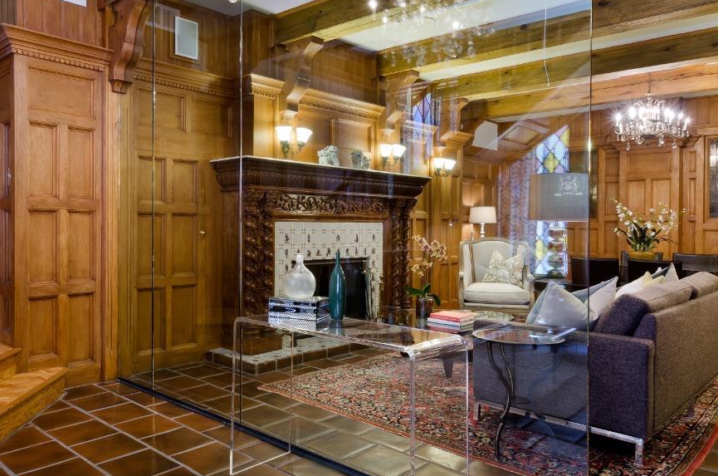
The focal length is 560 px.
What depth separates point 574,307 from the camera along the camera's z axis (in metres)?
2.19

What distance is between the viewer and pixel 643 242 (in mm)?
7234

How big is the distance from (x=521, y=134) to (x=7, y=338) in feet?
11.7

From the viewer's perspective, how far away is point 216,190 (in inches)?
166

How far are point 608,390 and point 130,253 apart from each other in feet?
10.9

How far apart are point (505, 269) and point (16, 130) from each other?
3.24 m

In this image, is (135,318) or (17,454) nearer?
(17,454)

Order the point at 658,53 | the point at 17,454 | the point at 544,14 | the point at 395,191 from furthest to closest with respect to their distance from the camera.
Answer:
the point at 658,53, the point at 395,191, the point at 17,454, the point at 544,14

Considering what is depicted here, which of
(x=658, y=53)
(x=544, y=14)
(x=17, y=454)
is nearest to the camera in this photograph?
(x=544, y=14)

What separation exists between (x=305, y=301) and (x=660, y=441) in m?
2.20

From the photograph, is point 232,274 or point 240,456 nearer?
point 240,456

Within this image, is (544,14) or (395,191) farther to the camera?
(395,191)

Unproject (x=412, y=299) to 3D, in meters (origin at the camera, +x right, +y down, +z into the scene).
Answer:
(0.28, 0.33, 3.18)

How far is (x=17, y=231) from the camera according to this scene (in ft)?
11.9

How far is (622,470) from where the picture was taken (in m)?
2.98

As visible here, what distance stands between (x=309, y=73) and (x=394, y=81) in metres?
0.71

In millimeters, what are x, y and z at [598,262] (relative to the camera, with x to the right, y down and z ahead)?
(1791, 169, 4492)

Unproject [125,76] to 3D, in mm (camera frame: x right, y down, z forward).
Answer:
(-1805, -1244, 4113)

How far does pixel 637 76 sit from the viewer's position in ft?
24.3

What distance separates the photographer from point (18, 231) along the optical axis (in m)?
3.62

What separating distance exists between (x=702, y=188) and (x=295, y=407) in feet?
23.5

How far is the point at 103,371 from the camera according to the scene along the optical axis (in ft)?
13.6

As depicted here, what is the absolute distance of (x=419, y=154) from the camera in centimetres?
338
